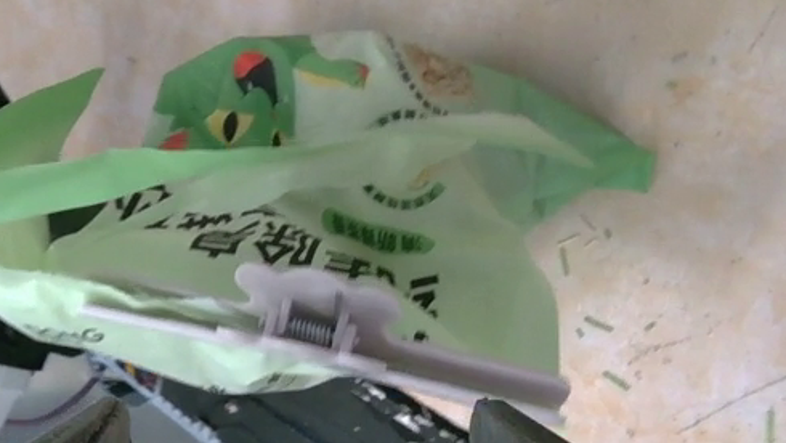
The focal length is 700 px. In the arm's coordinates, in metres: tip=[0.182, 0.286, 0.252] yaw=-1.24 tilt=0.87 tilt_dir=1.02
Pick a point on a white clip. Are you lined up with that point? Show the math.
White clip: pixel (411, 365)
Where the gripper would land, going straight down: (430, 349)
Gap right in the picture ≈ -0.004 m
Gap up in the picture ≈ -0.004 m
Picture right, in the arm's axes = (cos(yaw), sin(yaw)) = (cos(-1.24), sin(-1.24)) = (0.325, -0.946)
Picture up, in the arm's axes = (-sin(yaw), cos(yaw)) = (0.946, 0.325)
Move = gap right · picture right + gap up · picture up = -0.004 · (0.325, -0.946) + (-0.004) · (0.946, 0.325) = (-0.005, 0.002) m
Target = tip + move = (0.182, 0.286) + (-0.005, 0.002) = (0.177, 0.288) m
Distance to move = √((-0.005)² + 0.002²) = 0.005 m
Lined up (within 0.02 m)? 0.005 < 0.02, so yes
